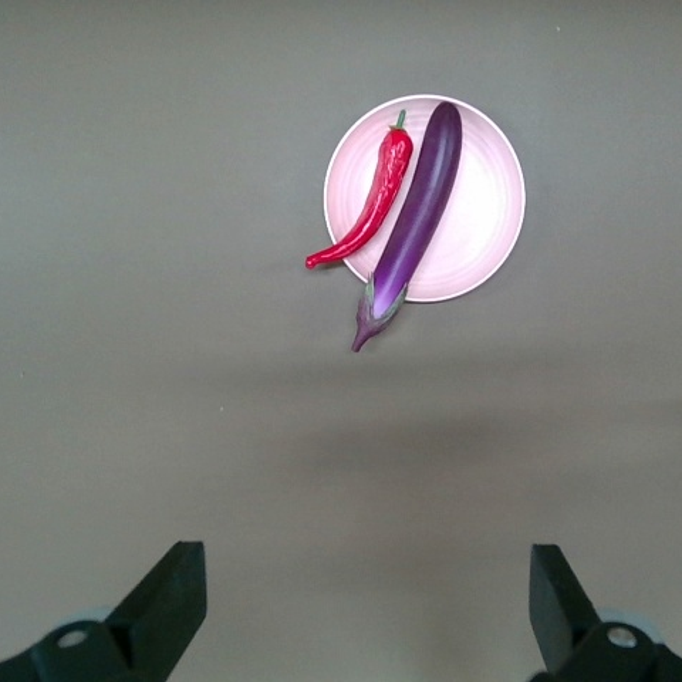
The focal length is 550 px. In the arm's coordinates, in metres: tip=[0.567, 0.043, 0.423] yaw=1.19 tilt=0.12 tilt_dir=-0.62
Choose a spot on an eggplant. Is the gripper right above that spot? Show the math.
Eggplant: at (382, 297)
Where the gripper would land: (406, 323)
Error right in the picture ≈ -0.021 m
Error up in the picture ≈ 0.034 m
Picture right, in the arm's axes = (cos(yaw), sin(yaw)) = (cos(1.19), sin(1.19)) = (0.372, 0.928)
Picture up, in the arm's axes = (-sin(yaw), cos(yaw)) = (-0.928, 0.372)
Move = error right × picture right + error up × picture up = -0.021 × (0.372, 0.928) + 0.034 × (-0.928, 0.372) = (-0.039, -0.007) m
New position = tip + move = (0.567, 0.043) + (-0.039, -0.007) = (0.528, 0.036) m
Length of the move = √((-0.039)² + (-0.007)²) = 0.040 m
Lined up (within 0.02 m)? 0.040 ≥ 0.02, so no
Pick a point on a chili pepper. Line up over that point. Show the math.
Chili pepper: at (395, 149)
Where the gripper would land: (406, 323)
Error right in the picture ≈ -0.006 m
Error up in the picture ≈ 0.172 m
Picture right, in the arm's axes = (cos(yaw), sin(yaw)) = (cos(1.19), sin(1.19)) = (0.372, 0.928)
Picture up, in the arm's axes = (-sin(yaw), cos(yaw)) = (-0.928, 0.372)
Move = error right × picture right + error up × picture up = -0.006 × (0.372, 0.928) + 0.172 × (-0.928, 0.372) = (-0.162, 0.058) m
New position = tip + move = (0.567, 0.043) + (-0.162, 0.058) = (0.405, 0.101) m
Length of the move = √((-0.162)² + 0.058²) = 0.172 m
Lined up before moving (within 0.02 m)? 0.172 ≥ 0.02, so no
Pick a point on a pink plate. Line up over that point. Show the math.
Pink plate: at (472, 245)
Where the gripper would land: (406, 323)
Error right in the picture ≈ 0.069 m
Error up in the picture ≈ 0.080 m
Picture right, in the arm's axes = (cos(yaw), sin(yaw)) = (cos(1.19), sin(1.19)) = (0.372, 0.928)
Picture up, in the arm's axes = (-sin(yaw), cos(yaw)) = (-0.928, 0.372)
Move = error right × picture right + error up × picture up = 0.069 × (0.372, 0.928) + 0.080 × (-0.928, 0.372) = (-0.049, 0.094) m
New position = tip + move = (0.567, 0.043) + (-0.049, 0.094) = (0.518, 0.137) m
Length of the move = √((-0.049)² + 0.094²) = 0.106 m
Lined up before moving (within 0.02 m)? 0.106 ≥ 0.02, so no
